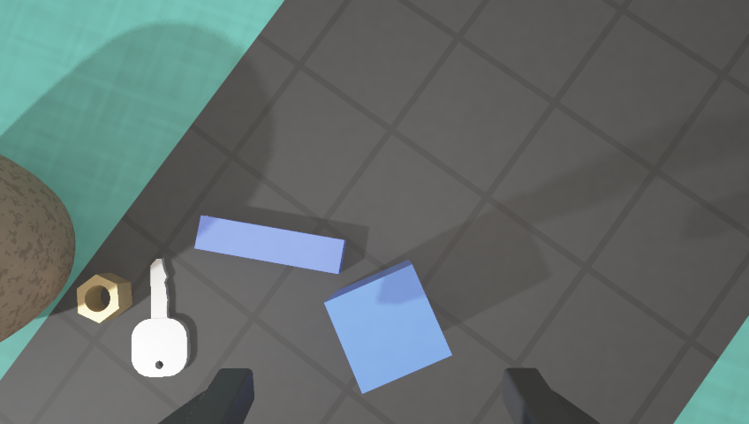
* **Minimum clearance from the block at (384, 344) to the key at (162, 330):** 7.4 cm
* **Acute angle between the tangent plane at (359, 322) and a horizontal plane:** 0°
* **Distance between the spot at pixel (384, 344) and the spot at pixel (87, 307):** 14.0 cm
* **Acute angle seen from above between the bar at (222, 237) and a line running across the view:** 10°
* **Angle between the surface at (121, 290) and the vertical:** 2°
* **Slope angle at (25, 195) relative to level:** 82°
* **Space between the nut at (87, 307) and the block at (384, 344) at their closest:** 9.9 cm
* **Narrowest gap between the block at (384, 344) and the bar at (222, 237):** 0.7 cm
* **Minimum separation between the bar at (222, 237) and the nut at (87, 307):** 3.9 cm
